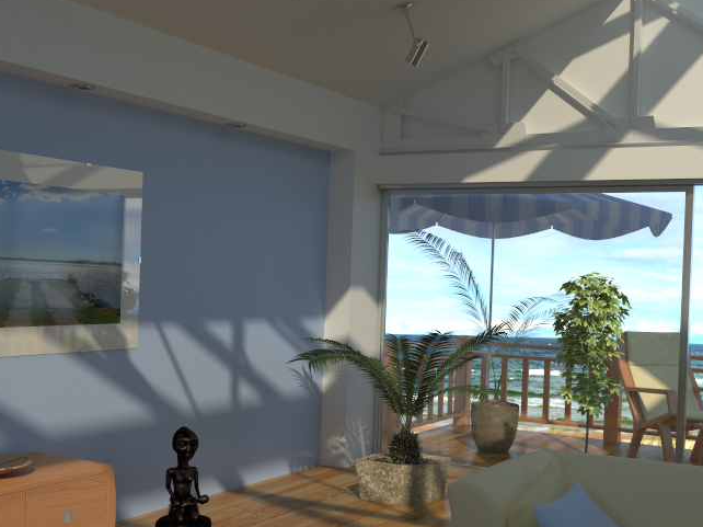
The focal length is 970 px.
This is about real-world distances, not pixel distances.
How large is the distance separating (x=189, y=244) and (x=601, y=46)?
115 inches

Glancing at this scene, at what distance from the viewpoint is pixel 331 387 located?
678cm

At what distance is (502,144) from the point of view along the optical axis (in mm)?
6545

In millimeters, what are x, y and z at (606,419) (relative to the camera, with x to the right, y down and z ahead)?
(1644, 1004, 6200)

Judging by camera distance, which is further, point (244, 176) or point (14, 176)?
point (244, 176)

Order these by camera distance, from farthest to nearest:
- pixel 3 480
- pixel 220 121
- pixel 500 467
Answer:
pixel 220 121 > pixel 3 480 > pixel 500 467

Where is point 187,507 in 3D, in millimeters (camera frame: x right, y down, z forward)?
(-850, 1270, 5039)

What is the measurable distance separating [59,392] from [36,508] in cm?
88

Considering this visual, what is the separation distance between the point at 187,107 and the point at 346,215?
181 cm

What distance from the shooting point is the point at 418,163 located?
6.81 metres

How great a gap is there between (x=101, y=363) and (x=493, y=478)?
2.41 m

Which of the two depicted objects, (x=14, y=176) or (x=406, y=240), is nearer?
(x=14, y=176)

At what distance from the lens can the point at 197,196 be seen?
18.4ft

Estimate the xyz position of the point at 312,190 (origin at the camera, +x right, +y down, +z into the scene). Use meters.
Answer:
(-0.26, -0.50, 6.65)

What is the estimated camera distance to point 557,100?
6.41 m

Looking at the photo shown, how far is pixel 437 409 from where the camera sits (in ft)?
22.4

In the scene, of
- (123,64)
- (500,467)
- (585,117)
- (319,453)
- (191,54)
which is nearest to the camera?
(500,467)

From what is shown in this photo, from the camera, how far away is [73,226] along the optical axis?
190 inches

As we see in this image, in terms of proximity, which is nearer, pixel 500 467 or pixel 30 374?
pixel 500 467

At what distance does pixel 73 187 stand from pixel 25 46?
2.52 ft

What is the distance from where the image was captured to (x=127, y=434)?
517cm

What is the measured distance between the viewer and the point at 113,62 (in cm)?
476

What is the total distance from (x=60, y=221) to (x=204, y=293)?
115 centimetres
